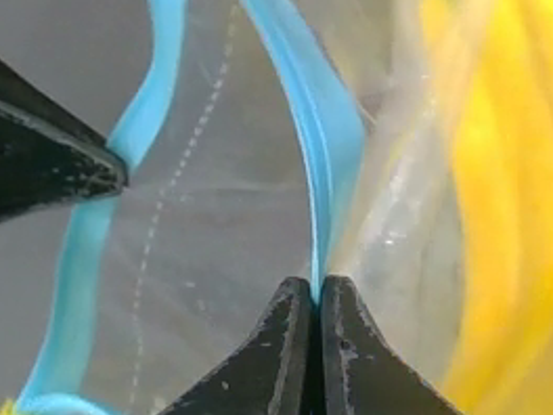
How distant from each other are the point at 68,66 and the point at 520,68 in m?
0.262

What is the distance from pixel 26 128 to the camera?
0.799 feet

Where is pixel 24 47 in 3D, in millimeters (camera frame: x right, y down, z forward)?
(-123, -79, 411)

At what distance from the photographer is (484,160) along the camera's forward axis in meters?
0.188

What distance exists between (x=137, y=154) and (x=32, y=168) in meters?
0.040

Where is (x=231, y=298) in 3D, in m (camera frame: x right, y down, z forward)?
(-0.016, 0.033, 0.301)

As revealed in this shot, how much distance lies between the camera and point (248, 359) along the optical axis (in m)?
0.104

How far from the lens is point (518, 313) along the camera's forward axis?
18.2cm

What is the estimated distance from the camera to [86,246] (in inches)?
11.81

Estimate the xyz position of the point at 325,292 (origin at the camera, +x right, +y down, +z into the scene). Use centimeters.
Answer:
(0.8, 1.4, 13.5)

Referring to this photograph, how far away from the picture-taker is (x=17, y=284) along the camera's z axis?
380 millimetres

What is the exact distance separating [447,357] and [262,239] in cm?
13.0

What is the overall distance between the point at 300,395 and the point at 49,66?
34.0cm

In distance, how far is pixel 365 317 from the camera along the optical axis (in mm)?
121

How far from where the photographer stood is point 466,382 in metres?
0.182

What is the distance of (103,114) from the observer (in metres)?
0.380
